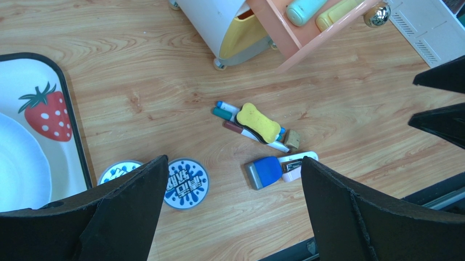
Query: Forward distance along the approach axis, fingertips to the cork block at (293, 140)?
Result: 16.1 centimeters or so.
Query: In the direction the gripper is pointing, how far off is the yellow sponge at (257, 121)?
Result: 16.8 centimeters in the pointing direction.
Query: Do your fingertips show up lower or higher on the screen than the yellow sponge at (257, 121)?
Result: The fingertips are lower in the photo.
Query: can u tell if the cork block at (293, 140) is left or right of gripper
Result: Right.
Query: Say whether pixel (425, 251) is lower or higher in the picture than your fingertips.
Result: In the picture, pixel (425, 251) appears lower than the fingertips.
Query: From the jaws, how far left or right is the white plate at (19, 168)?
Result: Around 25.7 centimeters left.
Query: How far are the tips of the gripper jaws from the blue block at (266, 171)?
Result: Something like 22.9 centimeters.
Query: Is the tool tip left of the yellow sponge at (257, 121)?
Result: yes
